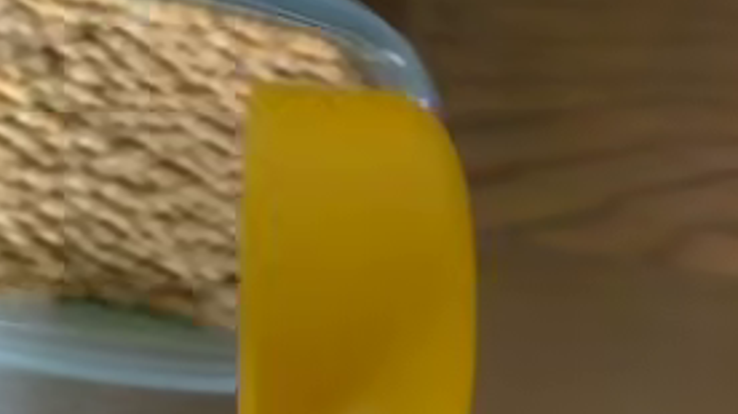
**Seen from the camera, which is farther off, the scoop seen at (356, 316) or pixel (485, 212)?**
pixel (485, 212)

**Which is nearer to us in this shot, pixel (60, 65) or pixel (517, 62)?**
pixel (60, 65)

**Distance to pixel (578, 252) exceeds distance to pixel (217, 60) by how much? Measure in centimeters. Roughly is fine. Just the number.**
12

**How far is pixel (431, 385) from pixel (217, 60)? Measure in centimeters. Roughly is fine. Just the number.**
16

